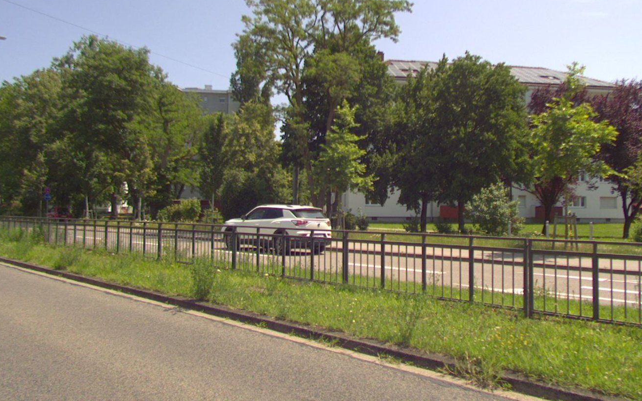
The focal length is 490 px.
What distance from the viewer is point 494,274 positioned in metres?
11.4

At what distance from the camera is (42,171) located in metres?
49.2

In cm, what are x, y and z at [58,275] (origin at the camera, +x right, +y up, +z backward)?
(-537, -151, -1023)

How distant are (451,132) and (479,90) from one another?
281 cm

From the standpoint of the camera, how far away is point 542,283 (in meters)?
10.1

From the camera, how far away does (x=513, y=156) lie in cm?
2483

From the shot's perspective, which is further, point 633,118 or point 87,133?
point 87,133

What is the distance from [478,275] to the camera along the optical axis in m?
11.2

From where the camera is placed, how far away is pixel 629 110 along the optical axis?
2848 cm

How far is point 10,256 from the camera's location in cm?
1312

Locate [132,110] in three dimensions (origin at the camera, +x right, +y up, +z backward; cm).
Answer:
(-1657, 769, -4345)

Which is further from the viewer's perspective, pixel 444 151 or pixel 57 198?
pixel 57 198

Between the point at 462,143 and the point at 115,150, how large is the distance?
30518 millimetres

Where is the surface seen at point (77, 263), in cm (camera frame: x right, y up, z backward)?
(-532, -133, -1092)

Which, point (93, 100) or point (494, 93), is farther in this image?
point (93, 100)

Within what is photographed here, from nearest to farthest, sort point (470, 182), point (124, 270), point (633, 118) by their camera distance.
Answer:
1. point (124, 270)
2. point (470, 182)
3. point (633, 118)

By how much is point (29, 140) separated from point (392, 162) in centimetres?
4679

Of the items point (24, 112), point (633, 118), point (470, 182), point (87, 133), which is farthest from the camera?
point (24, 112)

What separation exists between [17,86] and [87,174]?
29.4m

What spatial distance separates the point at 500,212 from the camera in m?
22.7

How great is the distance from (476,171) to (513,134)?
3.44 metres

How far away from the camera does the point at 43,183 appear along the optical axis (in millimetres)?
49149

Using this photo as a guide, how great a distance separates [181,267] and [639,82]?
31.0 meters
